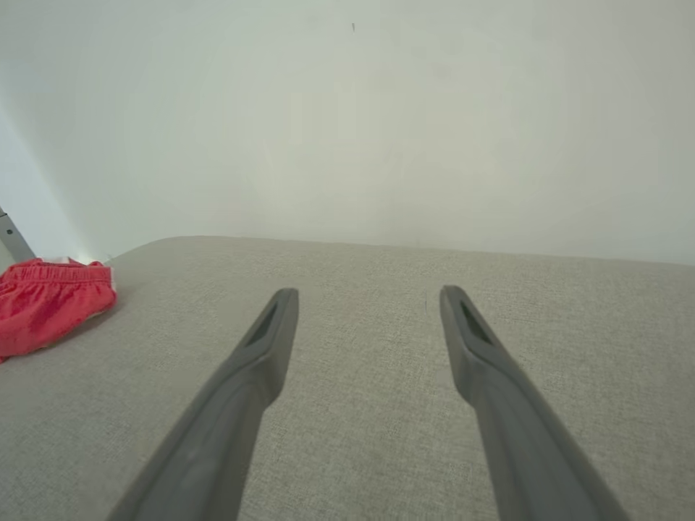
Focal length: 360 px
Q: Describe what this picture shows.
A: Two grey gripper fingers reach over a grey textured surface with a pale wall behind it and a crumpled red cloth item at the left edge.
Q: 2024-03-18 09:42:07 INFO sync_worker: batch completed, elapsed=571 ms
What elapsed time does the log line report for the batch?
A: The log line reports an elapsed time of 571 ms.
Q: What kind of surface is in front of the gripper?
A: It is a broad, plain grey surface with a woven, fabric-like texture.
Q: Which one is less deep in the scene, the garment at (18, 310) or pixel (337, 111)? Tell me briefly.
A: Going with the garment at (18, 310).
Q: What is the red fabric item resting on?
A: It is resting on the grey, fabric-like surface.
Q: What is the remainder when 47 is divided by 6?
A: The remainder is 5.
